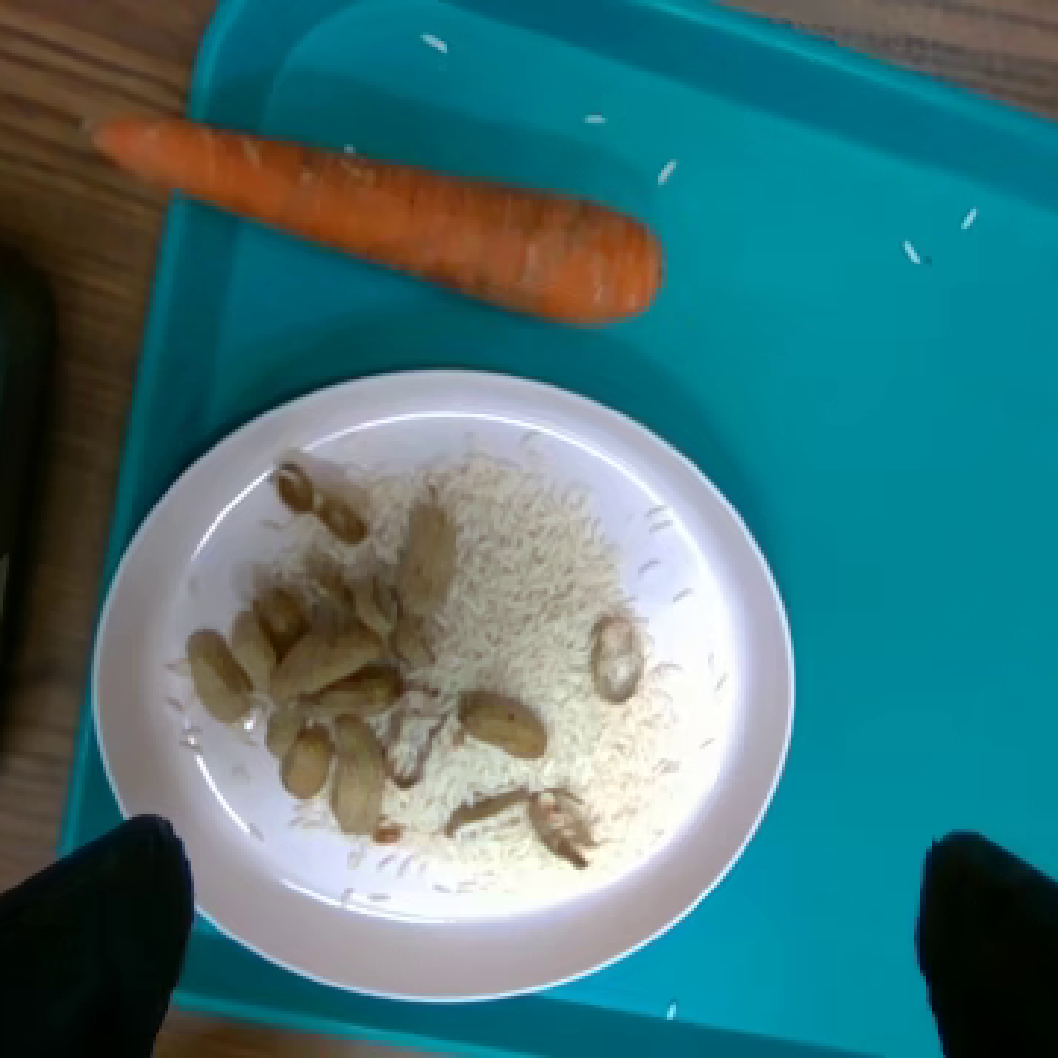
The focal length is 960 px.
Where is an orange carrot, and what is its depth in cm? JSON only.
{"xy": [539, 251], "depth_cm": 21.6}
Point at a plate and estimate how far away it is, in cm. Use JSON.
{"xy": [336, 906], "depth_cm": 28.7}
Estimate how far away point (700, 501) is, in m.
0.248
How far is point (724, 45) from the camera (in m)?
0.224
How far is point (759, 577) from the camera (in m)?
0.250
